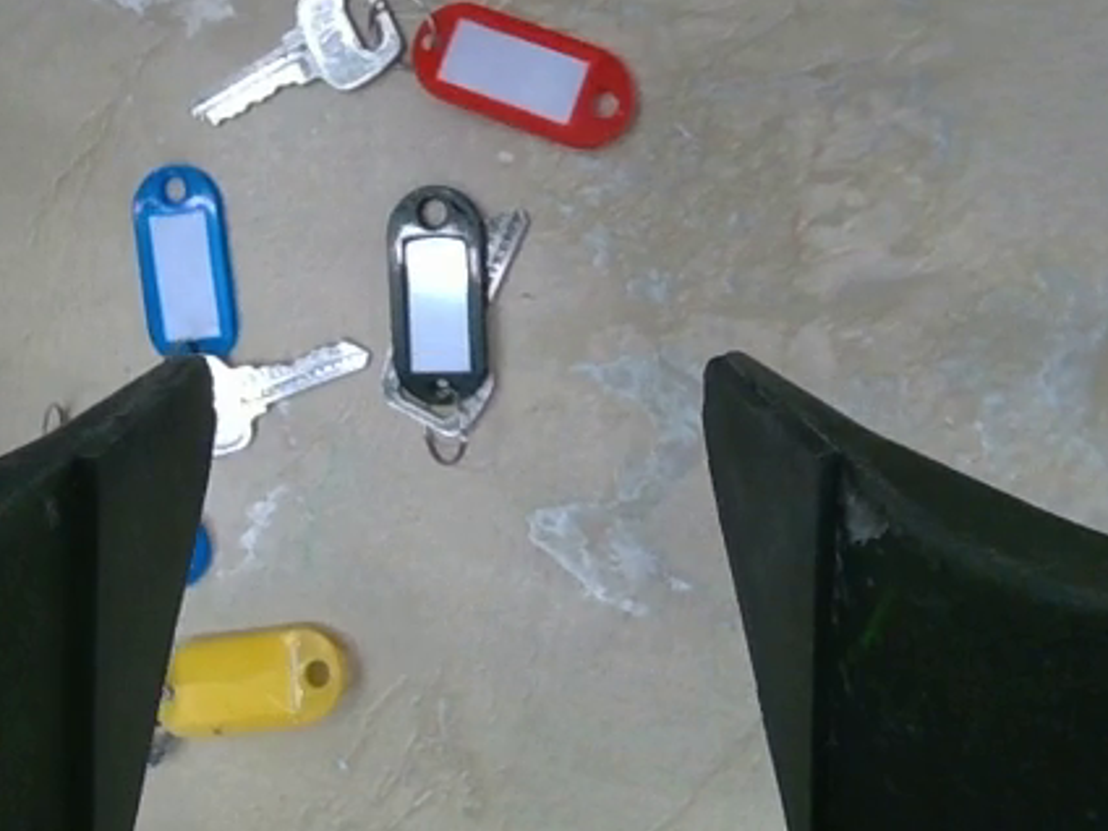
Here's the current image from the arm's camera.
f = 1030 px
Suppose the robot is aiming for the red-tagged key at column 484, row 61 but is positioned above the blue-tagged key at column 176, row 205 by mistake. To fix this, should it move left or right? right
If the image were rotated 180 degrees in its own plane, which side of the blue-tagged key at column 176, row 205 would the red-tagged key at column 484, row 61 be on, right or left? left
